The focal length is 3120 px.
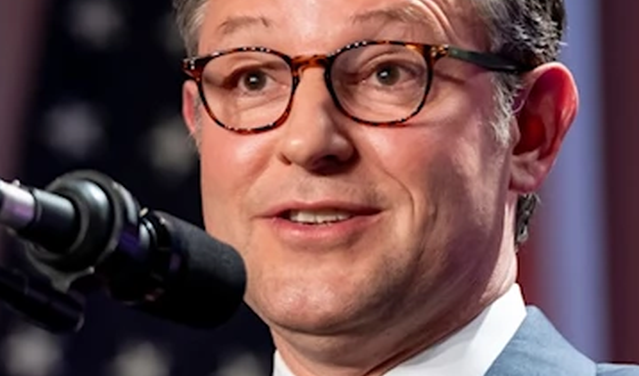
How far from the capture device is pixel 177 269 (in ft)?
6.98

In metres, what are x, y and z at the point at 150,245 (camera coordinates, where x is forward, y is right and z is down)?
(2.10, -0.11, 0.04)

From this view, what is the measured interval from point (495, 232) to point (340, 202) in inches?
13.7

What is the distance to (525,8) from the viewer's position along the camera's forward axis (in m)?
3.88

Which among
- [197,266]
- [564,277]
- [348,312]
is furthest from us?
[564,277]

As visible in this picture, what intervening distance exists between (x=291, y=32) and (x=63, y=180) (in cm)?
152

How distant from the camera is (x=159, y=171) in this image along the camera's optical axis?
20.2ft

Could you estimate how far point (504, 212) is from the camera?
12.4 feet

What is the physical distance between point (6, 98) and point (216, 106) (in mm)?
2572

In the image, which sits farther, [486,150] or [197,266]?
[486,150]

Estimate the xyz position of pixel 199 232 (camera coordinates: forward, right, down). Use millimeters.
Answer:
(2205, -85, 32)

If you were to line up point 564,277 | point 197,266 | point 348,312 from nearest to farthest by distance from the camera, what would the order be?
point 197,266, point 348,312, point 564,277

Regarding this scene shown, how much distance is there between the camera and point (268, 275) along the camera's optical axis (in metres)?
3.52

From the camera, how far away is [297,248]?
11.4 ft

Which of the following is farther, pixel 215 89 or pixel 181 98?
pixel 181 98

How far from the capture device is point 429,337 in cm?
369

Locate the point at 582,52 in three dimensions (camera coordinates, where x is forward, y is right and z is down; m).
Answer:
(5.94, 0.50, -0.26)

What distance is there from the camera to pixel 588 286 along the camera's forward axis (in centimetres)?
595

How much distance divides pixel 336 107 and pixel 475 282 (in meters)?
0.35

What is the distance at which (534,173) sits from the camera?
391cm

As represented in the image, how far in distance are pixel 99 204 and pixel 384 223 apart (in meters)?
1.47

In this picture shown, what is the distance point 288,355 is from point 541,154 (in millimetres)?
439
